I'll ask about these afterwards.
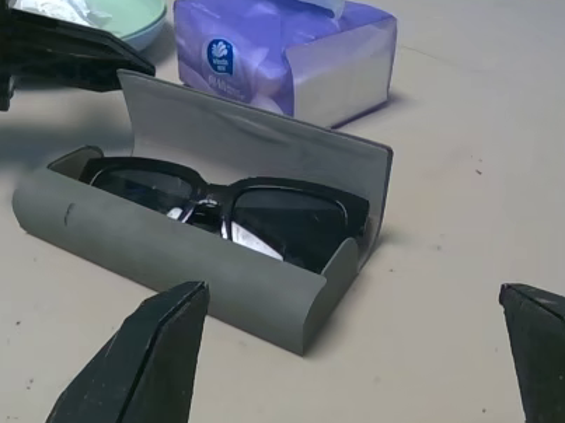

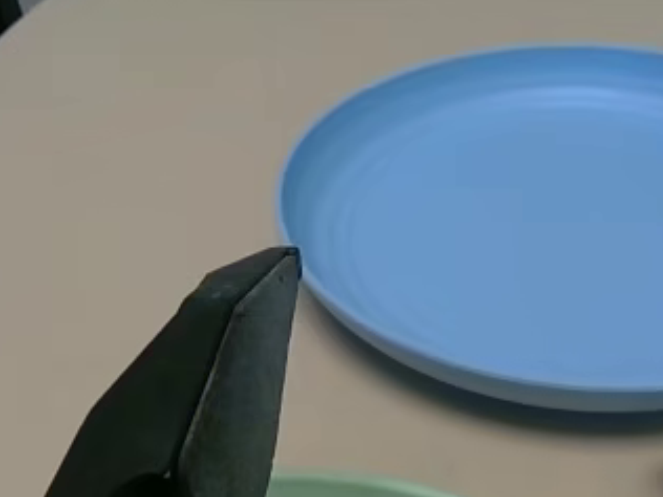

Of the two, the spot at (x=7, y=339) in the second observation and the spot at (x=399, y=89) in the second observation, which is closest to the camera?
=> The spot at (x=7, y=339) in the second observation.
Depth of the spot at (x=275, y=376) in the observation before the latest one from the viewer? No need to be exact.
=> 0.20 metres.
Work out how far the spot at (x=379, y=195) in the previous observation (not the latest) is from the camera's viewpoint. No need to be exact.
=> 0.25 metres.
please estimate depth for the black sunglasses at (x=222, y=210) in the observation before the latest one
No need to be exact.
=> 0.25 metres.
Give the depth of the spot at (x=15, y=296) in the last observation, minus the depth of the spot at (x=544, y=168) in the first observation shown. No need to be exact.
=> -0.06 metres.
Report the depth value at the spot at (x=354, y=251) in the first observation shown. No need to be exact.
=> 0.24 metres.
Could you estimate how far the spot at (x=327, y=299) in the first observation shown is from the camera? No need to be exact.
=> 0.22 metres.
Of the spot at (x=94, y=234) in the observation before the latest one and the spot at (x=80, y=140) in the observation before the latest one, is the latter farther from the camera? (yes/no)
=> Yes.
